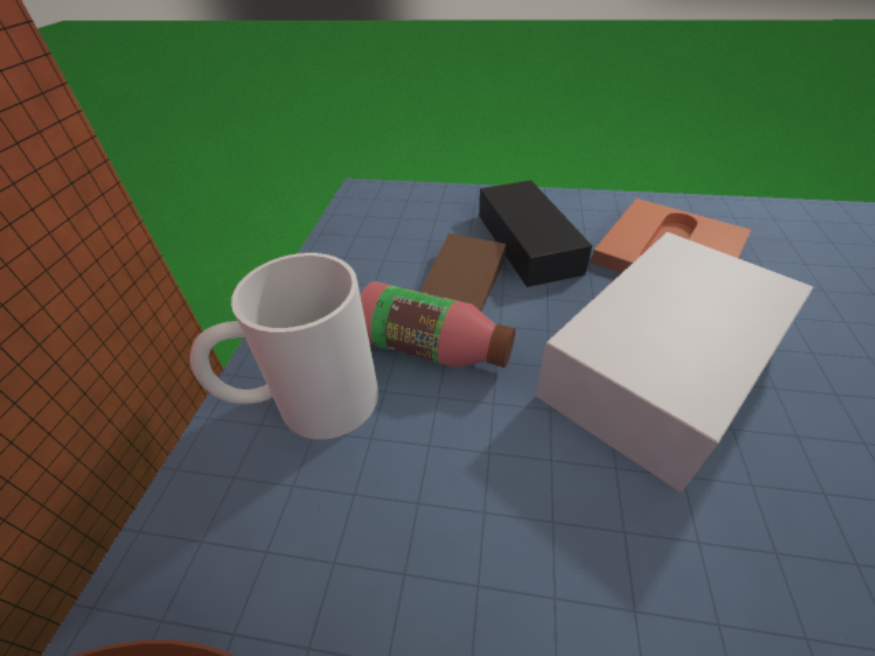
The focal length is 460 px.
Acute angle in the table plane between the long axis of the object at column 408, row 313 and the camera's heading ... 67°
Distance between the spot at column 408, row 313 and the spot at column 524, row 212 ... 7.5 inches
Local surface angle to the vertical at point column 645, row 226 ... 90°
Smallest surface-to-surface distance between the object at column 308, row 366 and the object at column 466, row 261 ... 2.7 inches
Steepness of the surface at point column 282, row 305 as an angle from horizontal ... 90°
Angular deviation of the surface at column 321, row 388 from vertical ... 0°
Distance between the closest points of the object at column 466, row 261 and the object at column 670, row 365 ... 3.1 inches
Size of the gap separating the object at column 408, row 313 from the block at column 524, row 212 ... 3.2 inches
